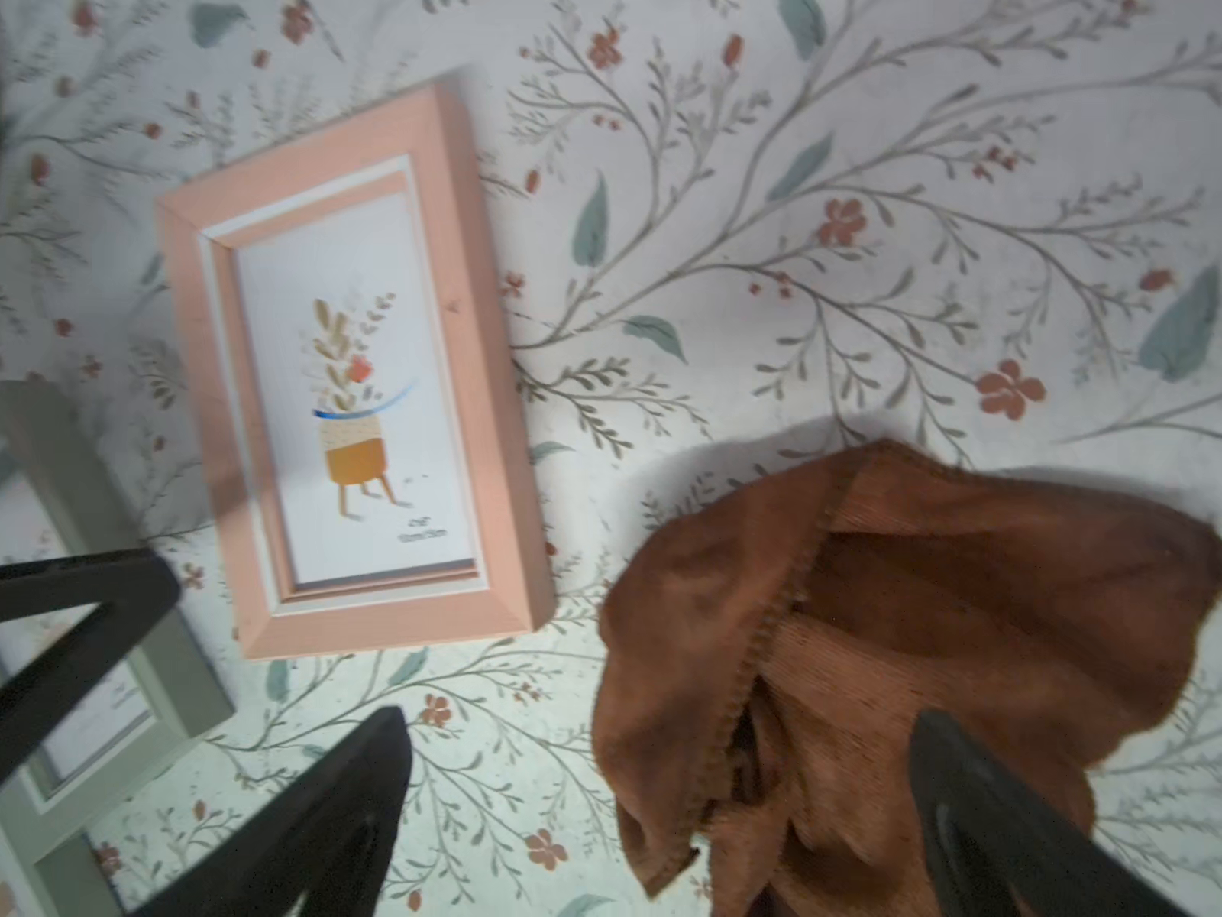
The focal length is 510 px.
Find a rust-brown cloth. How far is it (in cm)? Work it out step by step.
Location: (887, 584)
Opposite edges: (602, 679), (1185, 679)
Apparent size = 1185 - 602 = 583 px
Real size ≈ 17.9 cm
Depth = focal length · real size / apparent size = 510 · 17.9 / 583 = 15.7 cm
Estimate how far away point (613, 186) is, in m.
0.195
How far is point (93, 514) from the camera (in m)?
0.260
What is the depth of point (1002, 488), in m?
0.169
